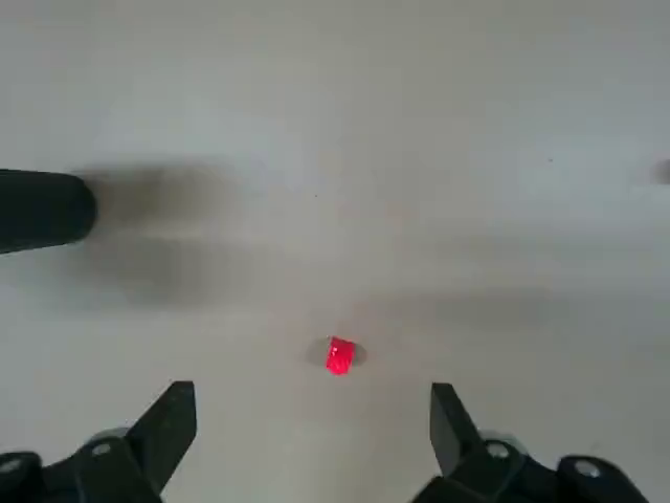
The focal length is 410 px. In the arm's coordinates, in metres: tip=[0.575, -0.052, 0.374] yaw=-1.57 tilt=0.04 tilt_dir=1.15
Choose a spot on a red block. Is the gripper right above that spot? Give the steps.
Red block: at (342, 350)
Where the gripper would land: (347, 264)
Error right in the image: about -0.006 m
Error up in the image: about -0.118 m
Image right, in the arm's axes = (cos(yaw), sin(yaw)) = (cos(-1.57), sin(-1.57)) = (0.001, -1.000)
Image up, in the arm's axes = (-sin(yaw), cos(yaw)) = (1.000, 0.001)
Move = error right * image right + error up * image up = -0.006 * (0.001, -1.000) + (-0.118) * (1.000, 0.001) = (-0.118, 0.006) m
New position = tip + move = (0.575, -0.052) + (-0.118, 0.006) = (0.457, -0.046) m
Length of the move = sqrt((-0.118)^2 + 0.006^2) = 0.118 m
Lined up (within 0.02 m)? 0.118 >= 0.02, so no
